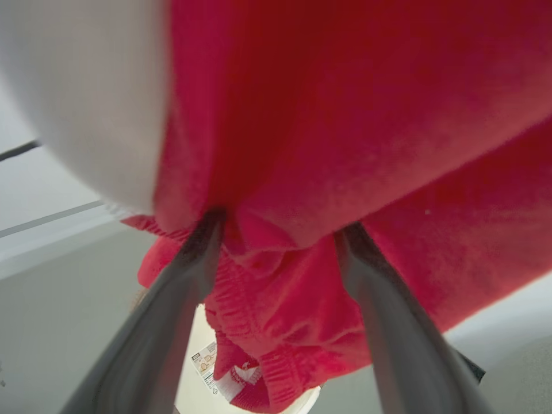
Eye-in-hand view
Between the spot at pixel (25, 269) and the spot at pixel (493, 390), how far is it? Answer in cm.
95.5

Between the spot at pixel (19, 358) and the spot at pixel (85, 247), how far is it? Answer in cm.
26.3

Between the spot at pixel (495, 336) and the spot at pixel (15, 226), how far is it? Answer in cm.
92.4

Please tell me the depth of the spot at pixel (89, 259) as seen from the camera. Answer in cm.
63.6

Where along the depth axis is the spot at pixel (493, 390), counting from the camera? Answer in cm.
51.2

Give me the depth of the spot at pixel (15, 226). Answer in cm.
53.3

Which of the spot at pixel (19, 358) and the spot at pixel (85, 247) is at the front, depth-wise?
spot at pixel (19, 358)

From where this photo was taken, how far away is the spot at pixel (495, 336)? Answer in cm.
49.0

